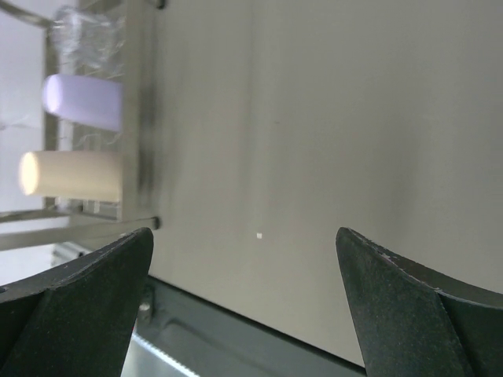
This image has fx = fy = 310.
Compute the position of the beige tumbler relative to the camera in centimeters. Axis convention: x right, y down, z forward. Answer: [-24.9, -2.3, 43.3]
